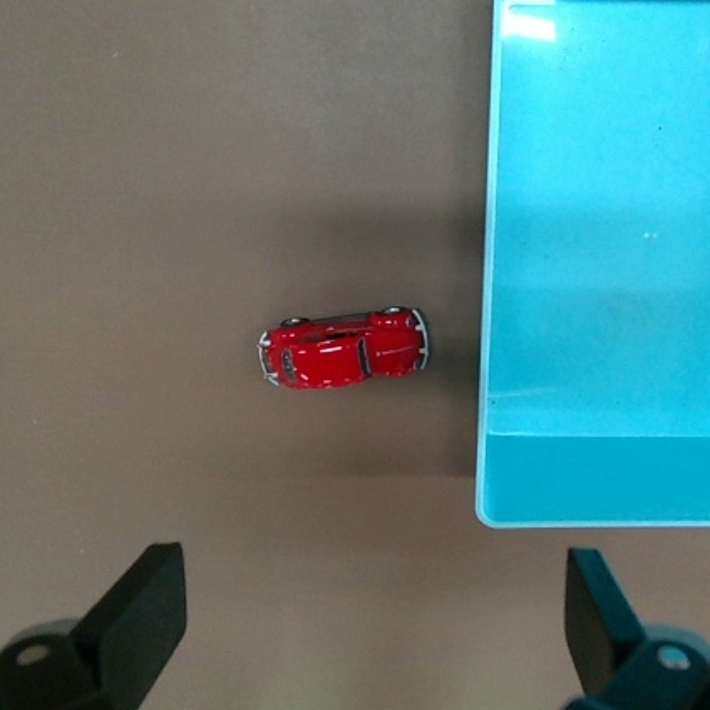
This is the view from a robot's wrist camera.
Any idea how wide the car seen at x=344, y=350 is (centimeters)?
~4.6 centimetres
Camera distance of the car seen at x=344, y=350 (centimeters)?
~42.6 centimetres
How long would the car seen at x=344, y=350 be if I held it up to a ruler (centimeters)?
~11.7 centimetres
